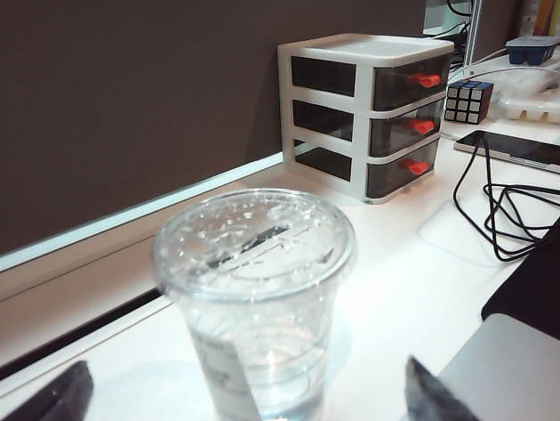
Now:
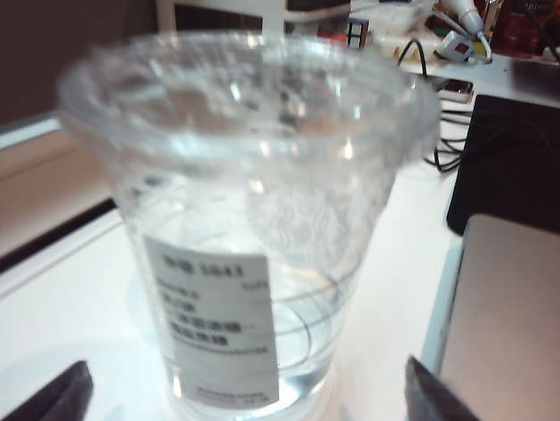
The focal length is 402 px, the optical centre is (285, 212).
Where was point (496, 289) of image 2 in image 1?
[474, 387]
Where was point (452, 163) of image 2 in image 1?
[520, 251]
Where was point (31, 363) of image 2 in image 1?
[146, 366]
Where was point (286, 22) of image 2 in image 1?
[372, 118]
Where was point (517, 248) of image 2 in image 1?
[520, 354]
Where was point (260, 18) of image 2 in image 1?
[352, 114]
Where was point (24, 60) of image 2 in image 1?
[182, 149]
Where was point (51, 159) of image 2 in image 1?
hidden
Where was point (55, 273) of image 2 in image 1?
[172, 308]
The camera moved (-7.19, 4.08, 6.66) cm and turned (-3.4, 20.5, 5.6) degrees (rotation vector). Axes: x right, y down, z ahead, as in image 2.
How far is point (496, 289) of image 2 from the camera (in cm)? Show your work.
In image 1: (474, 387)
Lens distortion: small
With the camera's turn undone = (474, 387) rotated by (3.4, -20.5, -5.6) degrees = (329, 334)
Disparity in x = 329 - 496 = -167 px
Pixels from centre = 329 - 285 = 44 px
Depth = (focal length * move right - pixels from centre * move ahead) / disparity = (402 * (-7.19) - 44 * 6.66) / (-167) = (-2890.38 - 293.04) / (-167) = -3183.42 / (-167) = 19.1 cm
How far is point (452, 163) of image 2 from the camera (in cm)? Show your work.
In image 1: (520, 251)
Lens distortion: small
With the camera's turn undone = (520, 251) rotated by (3.4, -20.5, -5.6) degrees = (355, 210)
Disparity in x = 355 - 452 = -97 px
Pixels from centre = 355 - 285 = 70 px
Depth = (focal length * move right - pixels from centre * move ahead) / disparity = (402 * (-7.19) - 70 * 6.66) / (-97) = (-2890.38 - 466.2) / (-97) = -3356.58 / (-97) = 34.6 cm
